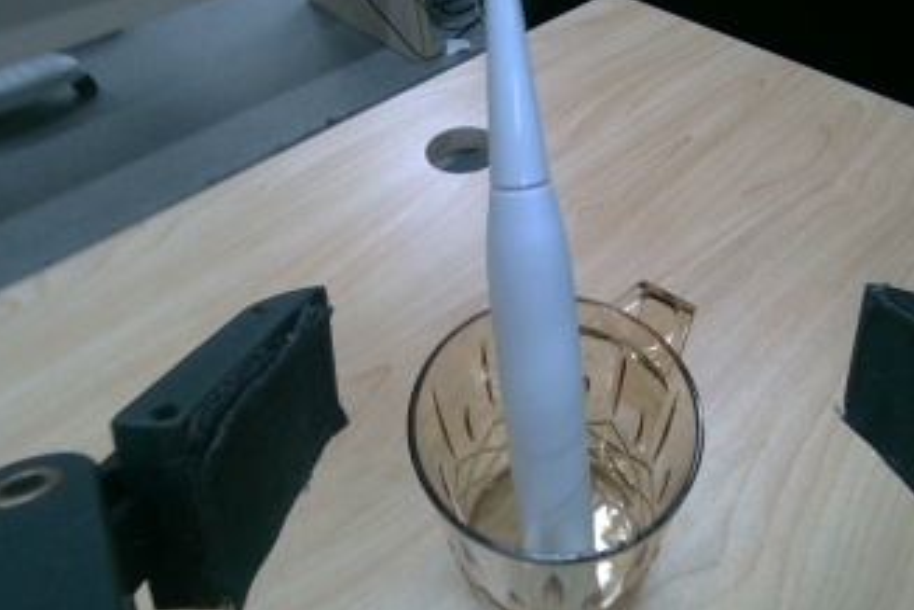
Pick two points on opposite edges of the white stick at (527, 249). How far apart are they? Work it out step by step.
Physical size ≈ 2.0 cm
Opposite edges: (489, 253), (566, 246)
Apparent size = sqrt((566 - 489)^2 + (253 - 246)^2) = 77 px
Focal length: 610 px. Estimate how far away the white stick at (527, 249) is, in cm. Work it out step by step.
Depth = focal length * physical size / apparent size = 610 * 2.0 / 77 = 15.8 cm
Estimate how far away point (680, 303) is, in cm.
20.0
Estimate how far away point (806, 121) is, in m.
0.406
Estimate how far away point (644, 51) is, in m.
0.471
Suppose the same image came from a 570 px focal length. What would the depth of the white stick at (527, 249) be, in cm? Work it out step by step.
Depth = focal length * physical size / apparent size = 570 * 2.0 / 77 = 14.8 cm
